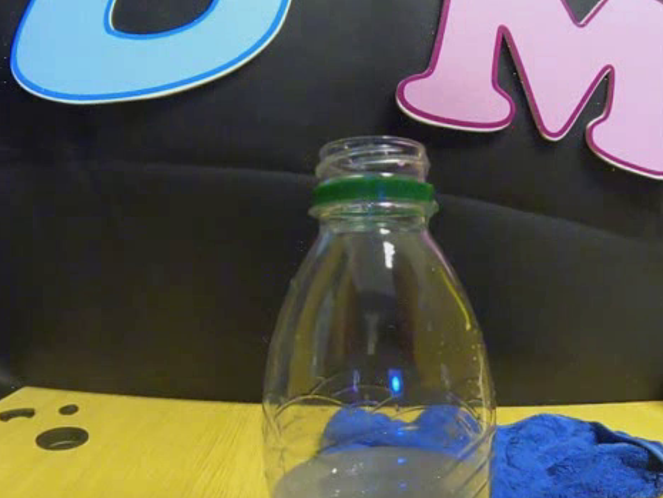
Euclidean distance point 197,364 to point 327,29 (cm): 39.6
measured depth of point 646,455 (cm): 27.2
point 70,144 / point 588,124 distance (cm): 52.0
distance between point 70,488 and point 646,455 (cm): 46.4
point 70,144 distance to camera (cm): 39.9
